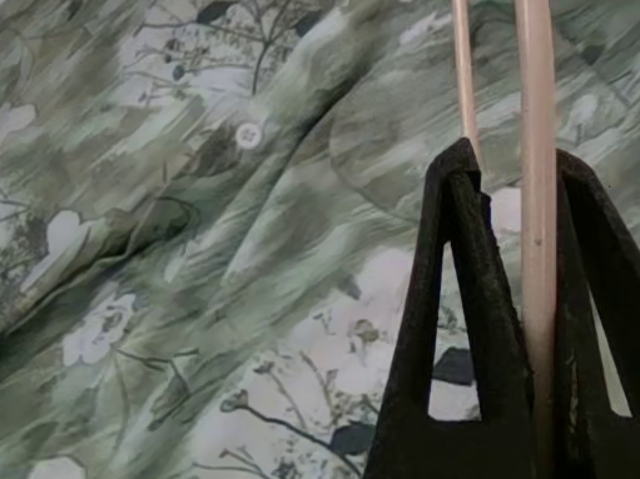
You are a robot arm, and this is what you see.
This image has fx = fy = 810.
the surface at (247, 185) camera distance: 0.367 meters
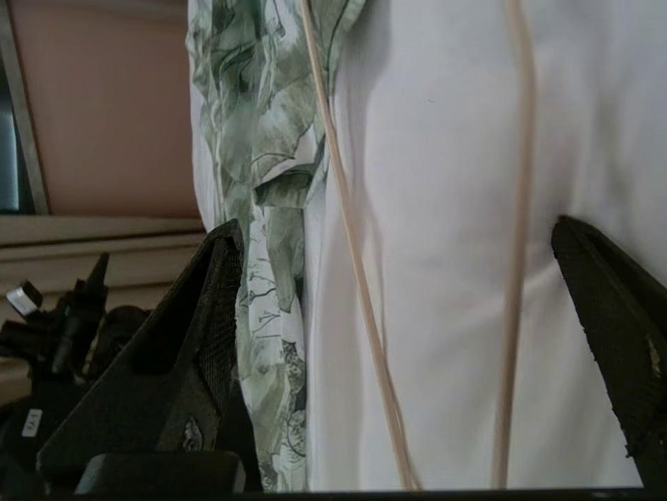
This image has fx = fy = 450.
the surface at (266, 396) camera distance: 0.333 meters
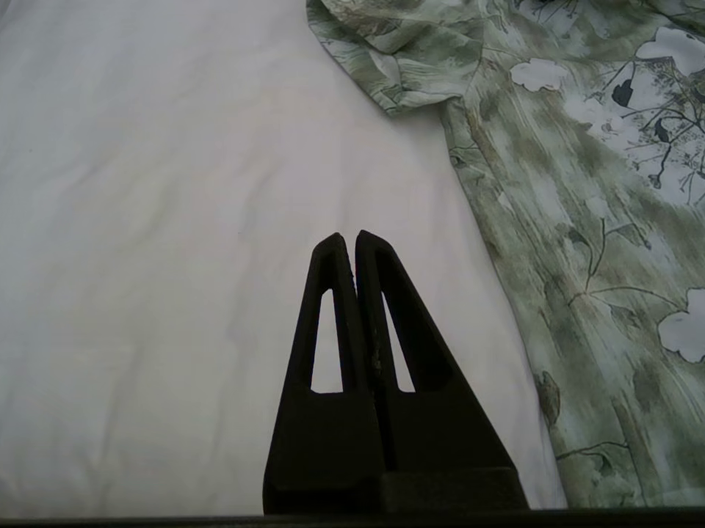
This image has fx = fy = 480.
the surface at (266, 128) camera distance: 0.370 meters
